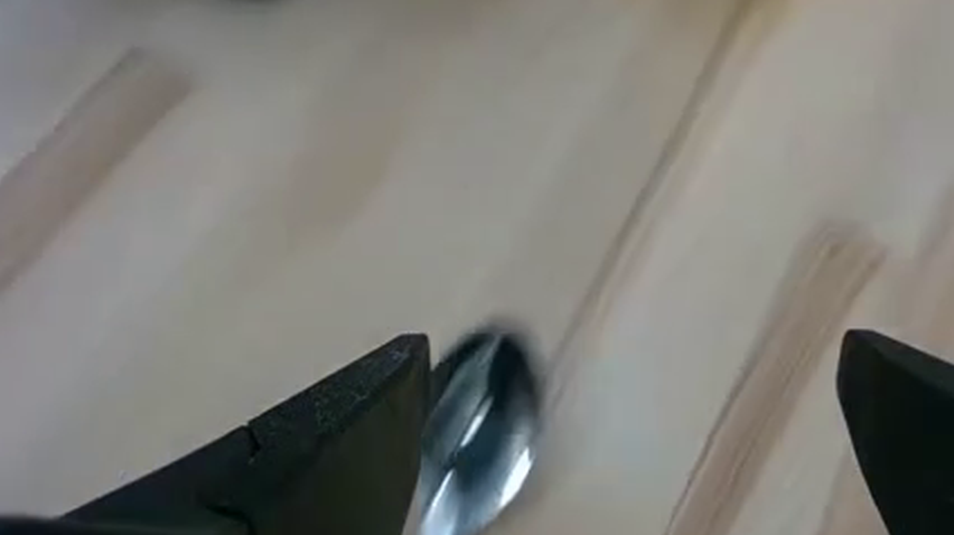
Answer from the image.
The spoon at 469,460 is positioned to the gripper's left.
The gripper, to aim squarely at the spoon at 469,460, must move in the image down.
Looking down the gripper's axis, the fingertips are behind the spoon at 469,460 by 2.7 inches.
